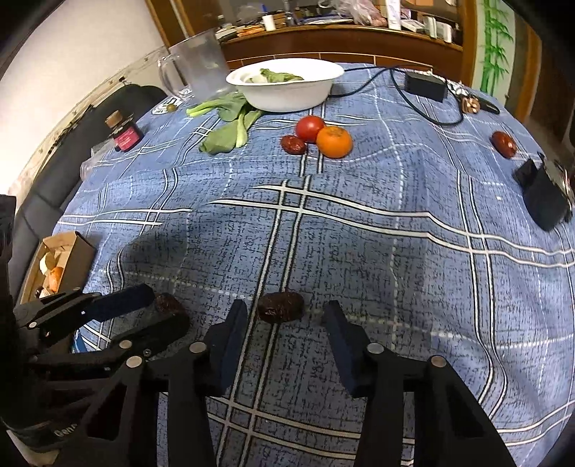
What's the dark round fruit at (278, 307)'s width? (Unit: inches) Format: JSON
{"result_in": 0.7}
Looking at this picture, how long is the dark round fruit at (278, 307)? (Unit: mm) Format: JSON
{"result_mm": 27}
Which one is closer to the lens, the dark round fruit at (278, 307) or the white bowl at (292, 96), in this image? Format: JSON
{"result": "dark round fruit"}
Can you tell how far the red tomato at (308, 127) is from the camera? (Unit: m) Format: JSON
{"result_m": 0.191}
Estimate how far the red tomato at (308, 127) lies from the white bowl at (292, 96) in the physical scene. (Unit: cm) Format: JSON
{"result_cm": 6.2}
